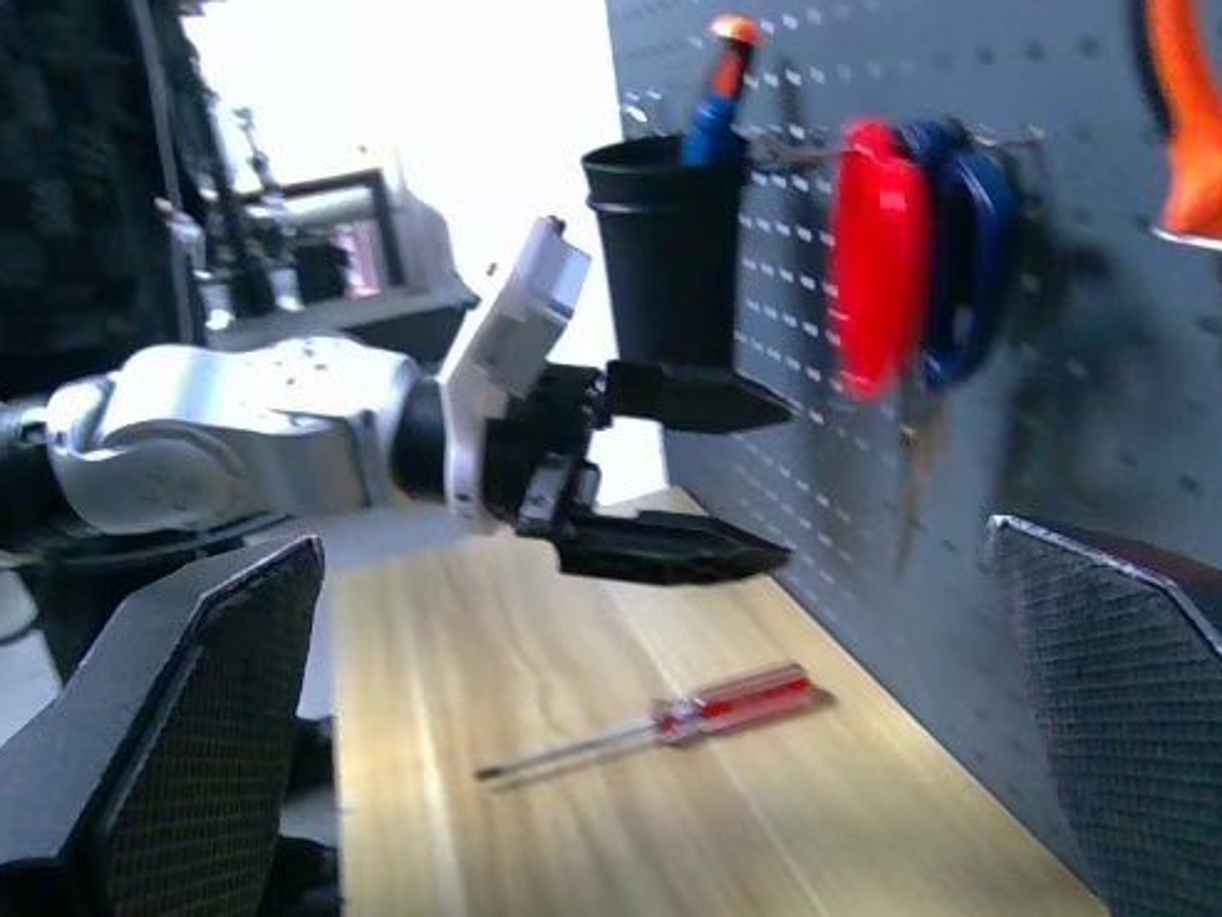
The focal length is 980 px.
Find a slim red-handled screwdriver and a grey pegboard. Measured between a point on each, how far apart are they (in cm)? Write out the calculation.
Slim red-handled screwdriver: pixel (772, 692), depth ≈ 49.6 cm
Grey pegboard: pixel (982, 16), depth ≈ 30.7 cm
Gap in the image plane ≈ 25.2 cm
Depth gap = 49.6 - 30.7 = 18.9 cm
Distance = √(gap in the image plane² + depth gap²) = √(25.2² + 18.9²) = 31.5 cm
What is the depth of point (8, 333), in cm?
90.9
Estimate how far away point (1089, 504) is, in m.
0.312
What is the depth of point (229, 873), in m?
0.074
